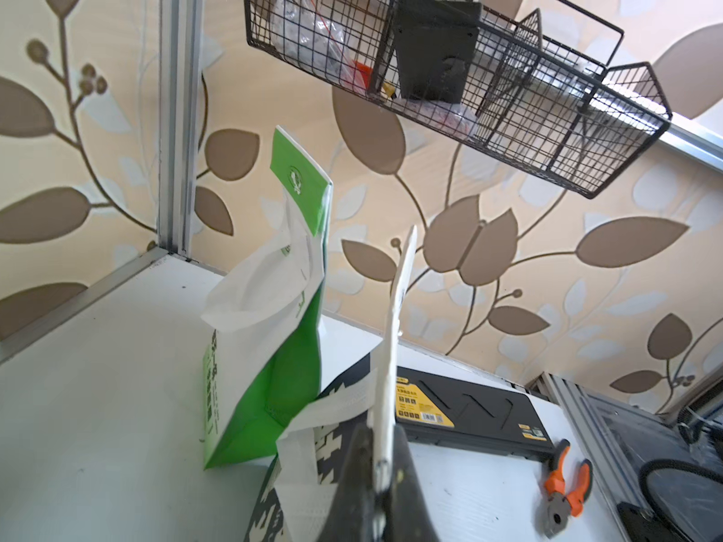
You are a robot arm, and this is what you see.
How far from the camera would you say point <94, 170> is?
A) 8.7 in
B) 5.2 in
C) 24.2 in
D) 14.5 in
D) 14.5 in
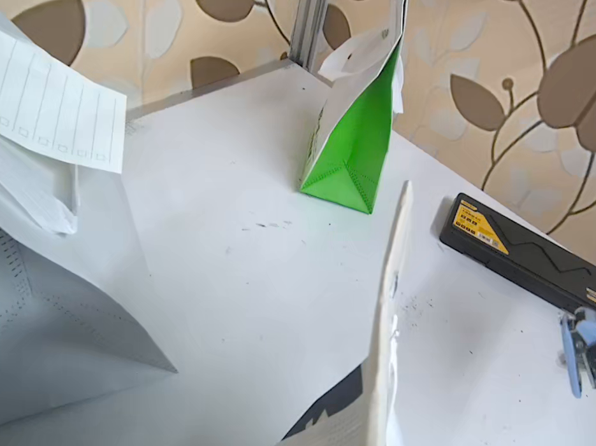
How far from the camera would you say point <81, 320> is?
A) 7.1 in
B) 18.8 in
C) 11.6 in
C) 11.6 in
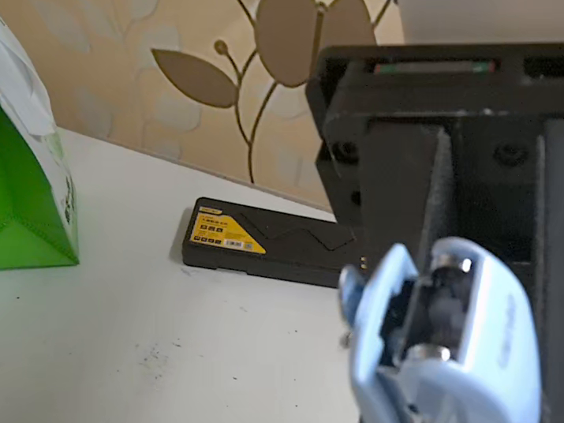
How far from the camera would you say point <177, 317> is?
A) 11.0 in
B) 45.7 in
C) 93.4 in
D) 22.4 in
D) 22.4 in
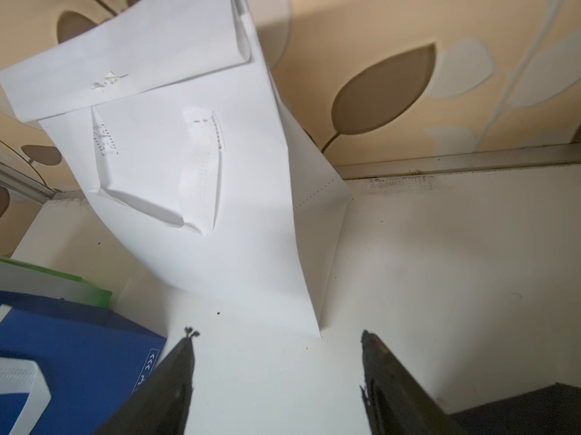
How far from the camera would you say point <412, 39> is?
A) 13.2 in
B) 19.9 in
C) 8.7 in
C) 8.7 in
